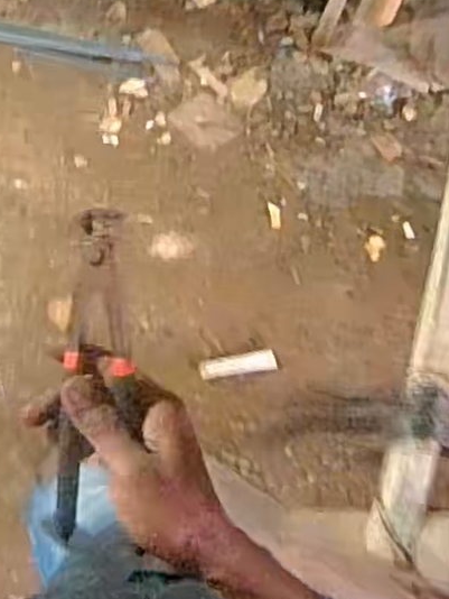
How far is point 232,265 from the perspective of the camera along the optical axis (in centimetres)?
157.5

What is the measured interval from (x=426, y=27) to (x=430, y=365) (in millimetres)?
1160

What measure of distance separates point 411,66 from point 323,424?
0.833m

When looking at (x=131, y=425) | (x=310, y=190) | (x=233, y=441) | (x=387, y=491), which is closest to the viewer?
(x=131, y=425)

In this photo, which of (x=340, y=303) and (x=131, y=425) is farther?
(x=340, y=303)

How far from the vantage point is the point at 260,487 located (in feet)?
4.815

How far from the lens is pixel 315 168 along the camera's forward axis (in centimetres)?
166.4

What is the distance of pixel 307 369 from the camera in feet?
4.769

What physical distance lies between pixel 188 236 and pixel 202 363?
0.270m

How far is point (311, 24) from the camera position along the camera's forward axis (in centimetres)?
176.7

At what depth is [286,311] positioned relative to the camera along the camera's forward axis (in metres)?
1.563

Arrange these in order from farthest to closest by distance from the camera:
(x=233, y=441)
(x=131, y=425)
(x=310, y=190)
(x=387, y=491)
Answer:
(x=310, y=190) → (x=233, y=441) → (x=387, y=491) → (x=131, y=425)

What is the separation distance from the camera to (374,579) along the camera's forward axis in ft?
4.697

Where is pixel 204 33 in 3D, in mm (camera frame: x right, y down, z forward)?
(-46, -610, 1746)

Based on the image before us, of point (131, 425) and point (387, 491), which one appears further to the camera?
point (387, 491)

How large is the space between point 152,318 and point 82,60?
616 mm

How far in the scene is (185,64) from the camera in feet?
5.604

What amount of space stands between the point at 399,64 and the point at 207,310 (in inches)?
28.00

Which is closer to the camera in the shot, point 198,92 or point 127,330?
point 127,330

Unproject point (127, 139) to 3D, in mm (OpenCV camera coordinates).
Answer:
(-207, -340, 1628)

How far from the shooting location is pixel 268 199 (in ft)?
5.372

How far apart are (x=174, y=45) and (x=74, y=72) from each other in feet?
0.759

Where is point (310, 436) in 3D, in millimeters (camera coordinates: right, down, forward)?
(156, 248, 1450)
